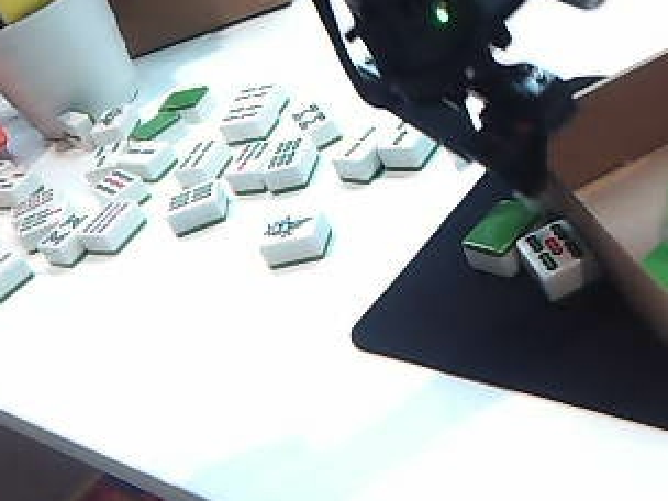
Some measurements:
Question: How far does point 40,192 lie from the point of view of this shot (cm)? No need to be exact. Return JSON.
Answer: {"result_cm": 96}

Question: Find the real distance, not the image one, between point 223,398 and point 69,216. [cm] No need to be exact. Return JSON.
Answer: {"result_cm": 31}

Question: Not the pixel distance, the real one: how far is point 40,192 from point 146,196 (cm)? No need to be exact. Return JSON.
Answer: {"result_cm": 14}

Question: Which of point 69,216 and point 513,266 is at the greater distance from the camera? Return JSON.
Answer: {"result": "point 69,216"}

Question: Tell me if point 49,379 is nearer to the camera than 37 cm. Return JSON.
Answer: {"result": false}

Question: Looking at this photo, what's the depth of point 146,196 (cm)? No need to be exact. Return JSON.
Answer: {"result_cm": 87}

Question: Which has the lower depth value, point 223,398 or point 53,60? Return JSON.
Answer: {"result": "point 223,398"}

